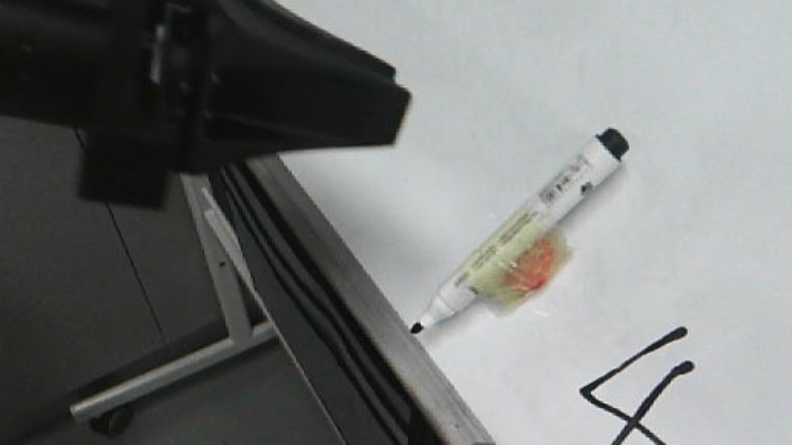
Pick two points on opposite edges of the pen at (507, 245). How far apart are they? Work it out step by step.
Real size ~ 13.4 cm
Opposite edges: (416, 332), (622, 136)
Size in pixels = sqrt((622 - 416)**2 + (332 - 136)**2) = 284 px
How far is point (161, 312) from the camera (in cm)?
126.4
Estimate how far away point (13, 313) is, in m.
1.103
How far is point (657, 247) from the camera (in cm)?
31.7
